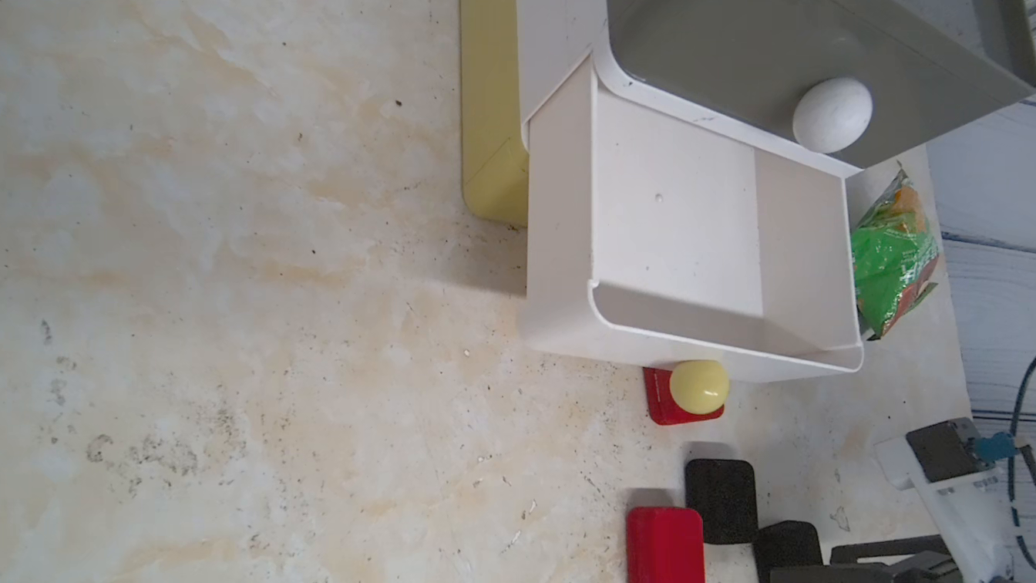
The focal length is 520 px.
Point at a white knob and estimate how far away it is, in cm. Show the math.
Position in the image: (835, 109)
Edge pixels: (817, 85), (847, 145)
Size in the image = sqrt((847 - 817)^2 + (145 - 85)^2) = 67 px
True size: about 2.8 cm
Depth = focal length * true size / size in the image = 520 * 2.8 / 67 = 21.7 cm
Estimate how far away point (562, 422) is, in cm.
35.8
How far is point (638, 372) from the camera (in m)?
0.395
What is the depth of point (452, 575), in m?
0.307
